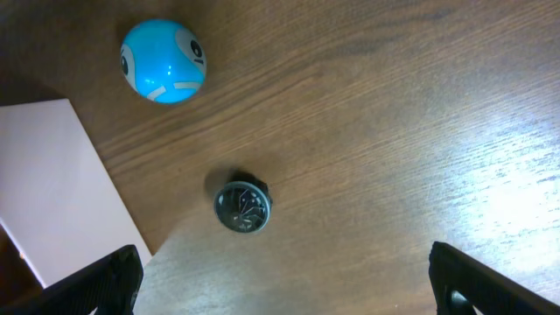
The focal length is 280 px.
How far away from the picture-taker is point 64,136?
25.2 cm

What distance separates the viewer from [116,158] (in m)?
0.288

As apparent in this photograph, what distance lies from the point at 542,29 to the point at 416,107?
95mm

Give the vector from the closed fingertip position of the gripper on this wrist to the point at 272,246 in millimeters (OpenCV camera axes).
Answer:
(-5, 57, 195)

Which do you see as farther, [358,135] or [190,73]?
[358,135]

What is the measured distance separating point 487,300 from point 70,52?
0.337 m

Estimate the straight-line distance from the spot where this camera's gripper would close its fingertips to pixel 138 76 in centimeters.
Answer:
16.7

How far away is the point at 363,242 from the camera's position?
272 millimetres

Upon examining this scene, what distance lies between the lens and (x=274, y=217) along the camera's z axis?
27.9cm

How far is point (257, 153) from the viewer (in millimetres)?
261

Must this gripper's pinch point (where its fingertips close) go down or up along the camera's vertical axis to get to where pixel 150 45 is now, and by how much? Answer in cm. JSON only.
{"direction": "up", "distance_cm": 11.0}

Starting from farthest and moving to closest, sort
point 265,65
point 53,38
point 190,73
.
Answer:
point 53,38, point 265,65, point 190,73

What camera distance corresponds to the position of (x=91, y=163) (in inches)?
10.68

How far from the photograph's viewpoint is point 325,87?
0.769ft

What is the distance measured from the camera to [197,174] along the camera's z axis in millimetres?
278

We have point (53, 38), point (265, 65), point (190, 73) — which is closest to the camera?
point (190, 73)

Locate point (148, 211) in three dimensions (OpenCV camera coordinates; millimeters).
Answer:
(-138, 58, 301)

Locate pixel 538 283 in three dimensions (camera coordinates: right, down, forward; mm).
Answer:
(237, 115, 256)

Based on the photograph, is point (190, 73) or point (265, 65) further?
point (265, 65)

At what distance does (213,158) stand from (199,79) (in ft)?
0.274

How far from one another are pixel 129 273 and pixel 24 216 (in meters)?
0.179

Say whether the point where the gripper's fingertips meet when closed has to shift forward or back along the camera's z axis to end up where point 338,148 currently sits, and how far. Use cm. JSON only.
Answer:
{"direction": "forward", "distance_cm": 15.3}

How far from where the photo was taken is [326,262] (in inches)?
11.22

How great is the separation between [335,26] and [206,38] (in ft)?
0.350

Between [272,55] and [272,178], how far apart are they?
10.8 centimetres

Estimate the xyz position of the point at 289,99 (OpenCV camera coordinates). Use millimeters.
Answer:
(10, -49, 242)

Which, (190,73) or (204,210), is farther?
(204,210)
